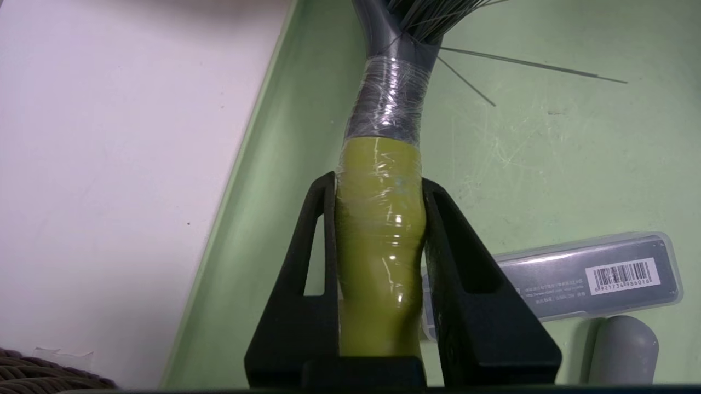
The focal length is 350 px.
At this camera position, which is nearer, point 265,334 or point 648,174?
point 265,334

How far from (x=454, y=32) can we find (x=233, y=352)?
0.21 meters

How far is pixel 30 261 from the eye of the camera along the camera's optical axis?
0.635ft

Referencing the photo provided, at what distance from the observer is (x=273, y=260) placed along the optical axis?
0.615 ft

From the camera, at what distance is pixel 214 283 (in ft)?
0.61

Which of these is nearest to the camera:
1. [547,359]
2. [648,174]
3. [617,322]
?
[547,359]

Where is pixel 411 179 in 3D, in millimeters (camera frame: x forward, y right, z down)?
(108, 19, -6)

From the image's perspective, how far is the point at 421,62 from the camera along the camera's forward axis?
0.12 m

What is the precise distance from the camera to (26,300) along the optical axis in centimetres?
19.1

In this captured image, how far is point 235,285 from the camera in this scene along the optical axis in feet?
0.61

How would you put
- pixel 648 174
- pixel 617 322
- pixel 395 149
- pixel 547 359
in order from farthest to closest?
1. pixel 648 174
2. pixel 617 322
3. pixel 395 149
4. pixel 547 359

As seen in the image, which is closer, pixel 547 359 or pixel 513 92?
pixel 547 359

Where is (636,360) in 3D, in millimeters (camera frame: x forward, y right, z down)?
(158, 129, 73)

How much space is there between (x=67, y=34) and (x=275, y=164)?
153 millimetres

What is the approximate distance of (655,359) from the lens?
16.1 centimetres

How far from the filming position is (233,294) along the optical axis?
186mm

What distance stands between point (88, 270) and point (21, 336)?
0.166 ft

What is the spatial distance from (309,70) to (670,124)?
0.659 feet

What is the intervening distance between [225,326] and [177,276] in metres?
0.04

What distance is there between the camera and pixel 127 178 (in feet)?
0.64

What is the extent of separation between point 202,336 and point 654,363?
21.7 cm

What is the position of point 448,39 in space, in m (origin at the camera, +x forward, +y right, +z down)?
(0.199, 0.056, -0.091)

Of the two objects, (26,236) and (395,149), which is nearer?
(395,149)
